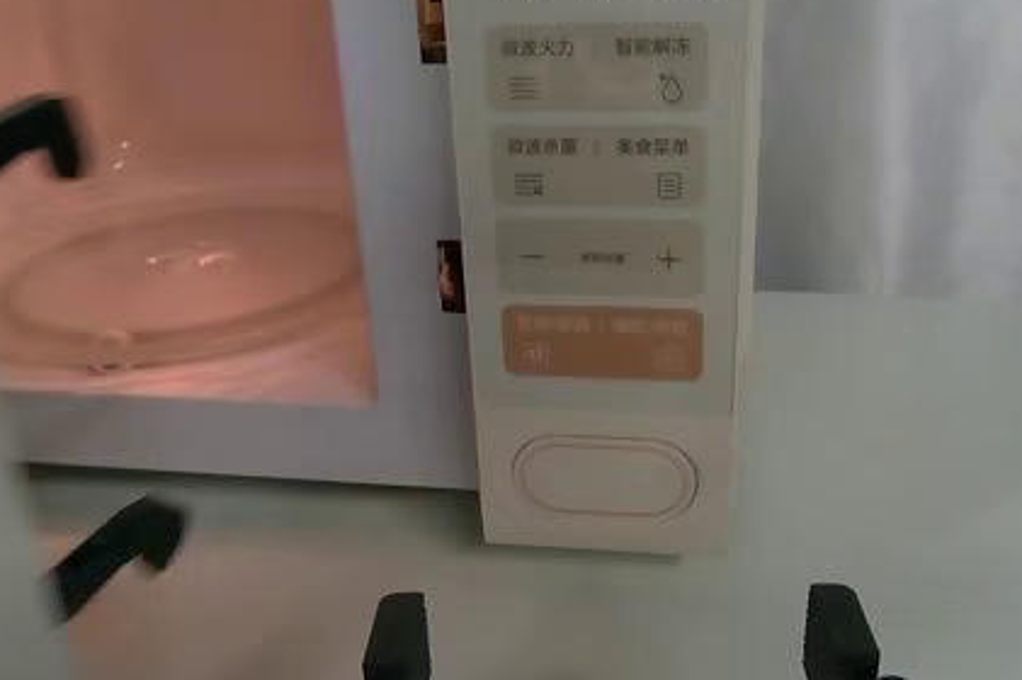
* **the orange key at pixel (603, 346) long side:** 5.8 centimetres
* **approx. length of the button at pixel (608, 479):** 5.8 centimetres
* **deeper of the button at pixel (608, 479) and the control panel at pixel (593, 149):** The button
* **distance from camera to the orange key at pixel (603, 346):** 28.1 centimetres
